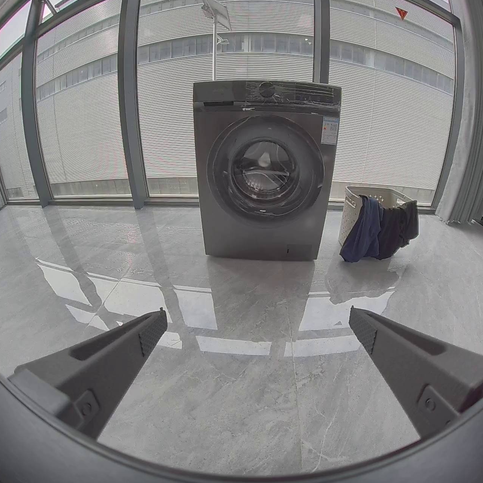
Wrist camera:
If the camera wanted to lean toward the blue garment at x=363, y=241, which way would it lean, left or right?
right
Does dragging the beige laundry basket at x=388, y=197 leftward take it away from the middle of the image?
no
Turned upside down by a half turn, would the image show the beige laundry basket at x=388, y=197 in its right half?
no
